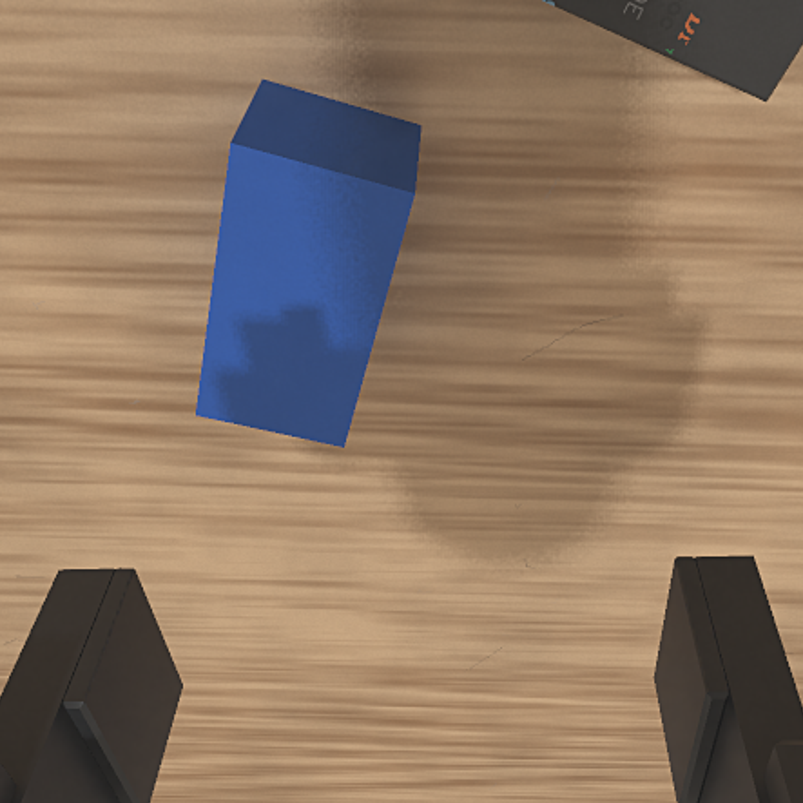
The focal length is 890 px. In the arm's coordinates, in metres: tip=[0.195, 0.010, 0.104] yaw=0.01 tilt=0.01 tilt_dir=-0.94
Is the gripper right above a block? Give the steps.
Block: at (303, 261)
Where the gripper would land: (437, 142)
Offset right in the image ≈ -0.029 m
Offset up in the image ≈ -0.011 m
Image right, in the arm's axes = (cos(yaw), sin(yaw)) = (cos(0.01), sin(0.01)) = (1.000, 0.010)
Image up, in the arm's axes = (-sin(yaw), cos(yaw)) = (-0.010, 1.000)
Move = offset right * image right + offset up * image up = -0.029 * (1.000, 0.010) + (-0.011) * (-0.010, 1.000) = (-0.029, -0.011) m
Goal = tip + move = (0.195, 0.010) + (-0.029, -0.011) = (0.166, -0.001) m
Length of the move = sqrt((-0.029)^2 + (-0.011)^2) = 0.031 m
Lined up (within 0.02 m)? 0.031 >= 0.02, so no
